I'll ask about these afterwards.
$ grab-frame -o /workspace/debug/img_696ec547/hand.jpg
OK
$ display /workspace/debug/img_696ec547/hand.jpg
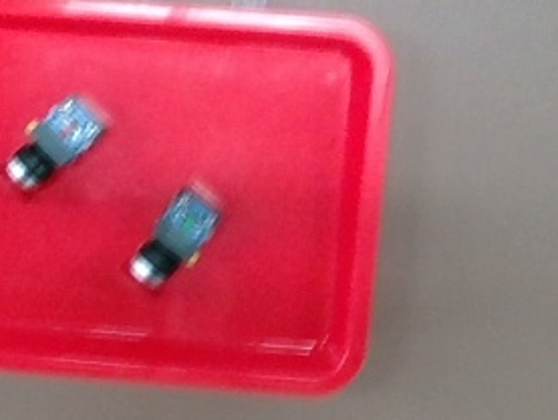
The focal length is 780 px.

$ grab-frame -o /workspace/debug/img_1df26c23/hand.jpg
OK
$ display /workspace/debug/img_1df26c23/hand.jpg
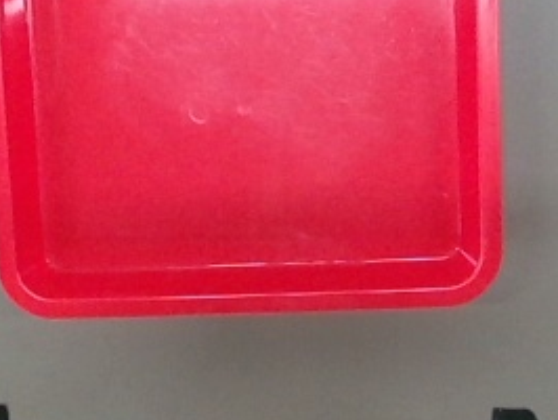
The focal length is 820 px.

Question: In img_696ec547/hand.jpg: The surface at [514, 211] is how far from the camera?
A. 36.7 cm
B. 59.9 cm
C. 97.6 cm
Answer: B

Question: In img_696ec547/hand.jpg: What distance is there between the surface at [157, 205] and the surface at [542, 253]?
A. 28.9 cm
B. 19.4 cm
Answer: A

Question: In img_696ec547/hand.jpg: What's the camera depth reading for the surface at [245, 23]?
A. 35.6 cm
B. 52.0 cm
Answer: B

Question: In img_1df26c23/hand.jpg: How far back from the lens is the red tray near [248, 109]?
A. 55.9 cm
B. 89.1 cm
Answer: A

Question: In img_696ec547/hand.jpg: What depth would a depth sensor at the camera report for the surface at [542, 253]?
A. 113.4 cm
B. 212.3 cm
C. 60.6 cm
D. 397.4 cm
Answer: C

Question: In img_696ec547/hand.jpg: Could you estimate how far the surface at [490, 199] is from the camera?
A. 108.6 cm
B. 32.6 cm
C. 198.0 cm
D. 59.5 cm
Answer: D

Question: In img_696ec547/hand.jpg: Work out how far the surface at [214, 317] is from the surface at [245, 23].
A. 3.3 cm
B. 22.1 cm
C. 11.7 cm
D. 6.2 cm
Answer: B

